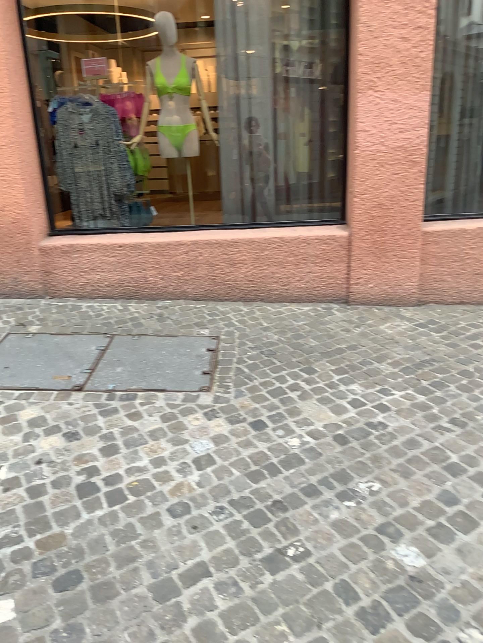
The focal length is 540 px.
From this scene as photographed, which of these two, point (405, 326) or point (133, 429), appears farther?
point (405, 326)

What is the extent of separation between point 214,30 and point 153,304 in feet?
6.94

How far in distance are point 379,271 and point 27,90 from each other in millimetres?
2947

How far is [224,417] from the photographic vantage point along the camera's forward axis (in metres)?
2.64

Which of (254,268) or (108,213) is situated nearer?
(254,268)

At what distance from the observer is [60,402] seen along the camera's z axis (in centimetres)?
277

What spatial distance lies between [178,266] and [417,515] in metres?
2.64

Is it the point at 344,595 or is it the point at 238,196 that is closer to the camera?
the point at 344,595

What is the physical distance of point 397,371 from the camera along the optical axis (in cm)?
306

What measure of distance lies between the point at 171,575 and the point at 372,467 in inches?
37.6

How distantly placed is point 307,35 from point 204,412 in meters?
2.97

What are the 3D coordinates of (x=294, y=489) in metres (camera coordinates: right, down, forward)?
(0.22, 0.70, 2.14)

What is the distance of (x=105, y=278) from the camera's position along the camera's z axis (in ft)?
13.6

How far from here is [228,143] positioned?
4227mm

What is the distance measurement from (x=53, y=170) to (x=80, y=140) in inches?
13.5

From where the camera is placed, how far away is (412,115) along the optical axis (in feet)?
12.1

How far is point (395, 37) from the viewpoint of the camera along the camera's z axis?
11.5ft

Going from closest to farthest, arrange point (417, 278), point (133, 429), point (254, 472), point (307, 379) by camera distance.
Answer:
point (254, 472) → point (133, 429) → point (307, 379) → point (417, 278)

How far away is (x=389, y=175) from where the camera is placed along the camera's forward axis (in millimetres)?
3797

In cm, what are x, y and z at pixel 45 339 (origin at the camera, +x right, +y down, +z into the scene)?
(-126, 16, 346)

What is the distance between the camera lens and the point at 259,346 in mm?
3367

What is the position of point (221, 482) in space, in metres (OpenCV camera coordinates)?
(-0.08, 0.69, 2.19)

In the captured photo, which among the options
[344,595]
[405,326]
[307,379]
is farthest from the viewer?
[405,326]
